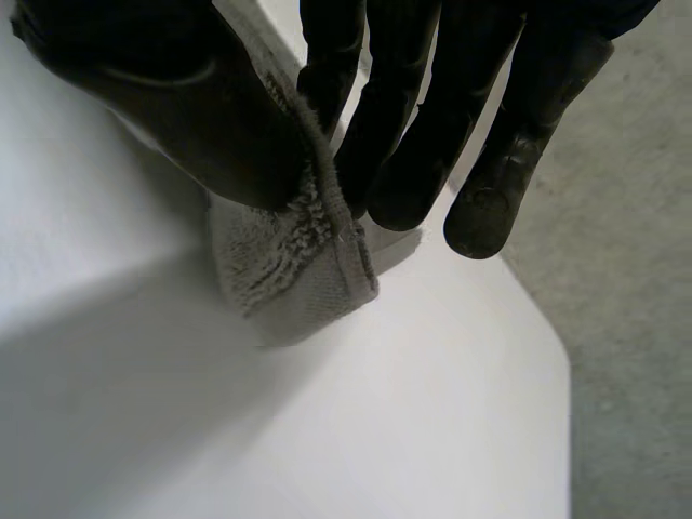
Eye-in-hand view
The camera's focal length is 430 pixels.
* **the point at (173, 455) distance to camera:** 6.9 inches
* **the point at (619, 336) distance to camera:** 24.3 inches
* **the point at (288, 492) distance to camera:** 8.0 inches
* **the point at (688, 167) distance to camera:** 20.7 inches
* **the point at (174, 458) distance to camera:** 6.9 inches
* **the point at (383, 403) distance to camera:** 11.2 inches
